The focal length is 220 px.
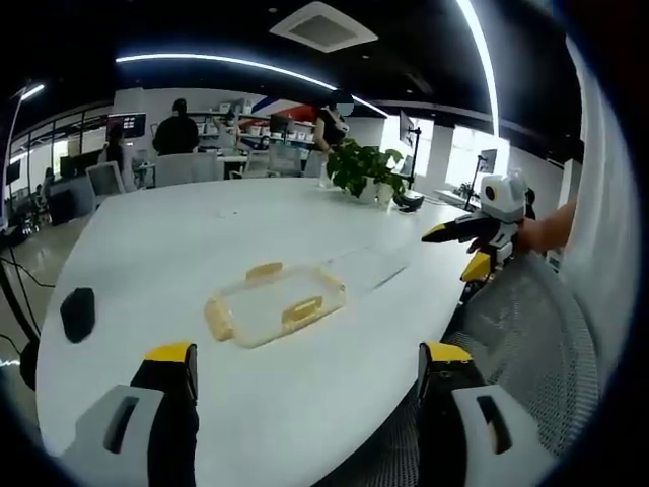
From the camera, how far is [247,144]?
4.481 m

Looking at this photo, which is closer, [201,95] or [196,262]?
[196,262]

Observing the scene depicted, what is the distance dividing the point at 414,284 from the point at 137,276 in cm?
50.6

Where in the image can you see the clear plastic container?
(276, 304)

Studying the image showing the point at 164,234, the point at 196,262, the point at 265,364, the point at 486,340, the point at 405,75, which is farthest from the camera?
the point at 405,75

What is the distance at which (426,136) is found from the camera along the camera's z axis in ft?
15.196

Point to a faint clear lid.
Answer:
(367,269)

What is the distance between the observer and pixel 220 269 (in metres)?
0.339

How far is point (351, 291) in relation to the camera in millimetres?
336

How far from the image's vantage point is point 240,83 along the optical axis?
12.732 feet

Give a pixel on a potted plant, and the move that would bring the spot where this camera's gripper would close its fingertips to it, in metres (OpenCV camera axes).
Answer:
[367, 170], offset (0.203, -0.367, 0.740)

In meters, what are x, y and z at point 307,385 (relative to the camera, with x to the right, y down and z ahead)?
(-0.013, 0.139, 0.183)

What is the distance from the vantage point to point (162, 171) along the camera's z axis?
104.7 cm

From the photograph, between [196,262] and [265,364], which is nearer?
[265,364]

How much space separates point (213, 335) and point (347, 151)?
2.885ft

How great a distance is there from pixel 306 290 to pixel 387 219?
51.7cm

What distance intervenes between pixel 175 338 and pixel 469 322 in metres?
0.431

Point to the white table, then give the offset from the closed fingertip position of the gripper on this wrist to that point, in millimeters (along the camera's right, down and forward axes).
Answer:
(152, 244), offset (-372, -54, 250)

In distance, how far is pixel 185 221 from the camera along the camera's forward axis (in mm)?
505

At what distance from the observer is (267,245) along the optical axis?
44.3 cm

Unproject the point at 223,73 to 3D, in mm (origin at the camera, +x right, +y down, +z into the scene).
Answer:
(-2168, -3852, 3297)
